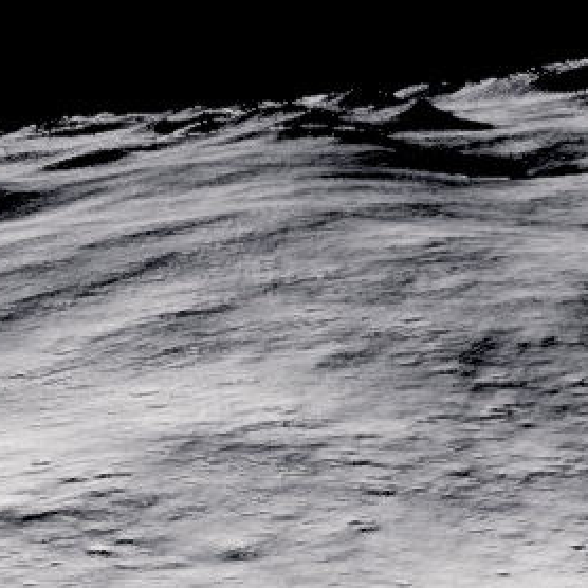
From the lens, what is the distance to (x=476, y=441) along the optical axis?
29119 millimetres

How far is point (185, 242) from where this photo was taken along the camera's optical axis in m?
81.8

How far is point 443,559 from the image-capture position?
61.8 feet

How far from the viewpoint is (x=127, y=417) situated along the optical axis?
31694 mm

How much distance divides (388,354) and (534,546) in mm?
21302

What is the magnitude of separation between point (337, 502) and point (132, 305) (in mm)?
41012

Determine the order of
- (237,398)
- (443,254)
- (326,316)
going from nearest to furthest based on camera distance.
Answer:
(237,398) → (326,316) → (443,254)

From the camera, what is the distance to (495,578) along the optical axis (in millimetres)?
17885

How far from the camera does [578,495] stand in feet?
80.1

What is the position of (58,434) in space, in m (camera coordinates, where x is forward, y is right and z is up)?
(29.49, -10.87, -6.39)

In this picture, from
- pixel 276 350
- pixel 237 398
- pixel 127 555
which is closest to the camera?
pixel 127 555

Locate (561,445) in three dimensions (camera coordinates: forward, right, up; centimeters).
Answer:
(2953, 1118, -657)

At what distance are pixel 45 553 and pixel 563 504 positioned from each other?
683 inches

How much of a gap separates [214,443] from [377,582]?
455 inches

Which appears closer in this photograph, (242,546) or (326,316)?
(242,546)

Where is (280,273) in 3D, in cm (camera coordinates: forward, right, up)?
(6354, -153, 144)

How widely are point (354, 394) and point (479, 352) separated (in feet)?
33.0

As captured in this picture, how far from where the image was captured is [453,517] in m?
21.6

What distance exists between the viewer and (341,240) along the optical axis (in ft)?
244

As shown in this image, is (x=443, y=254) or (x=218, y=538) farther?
(x=443, y=254)

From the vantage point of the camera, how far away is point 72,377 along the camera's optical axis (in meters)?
42.6

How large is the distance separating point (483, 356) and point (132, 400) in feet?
65.7
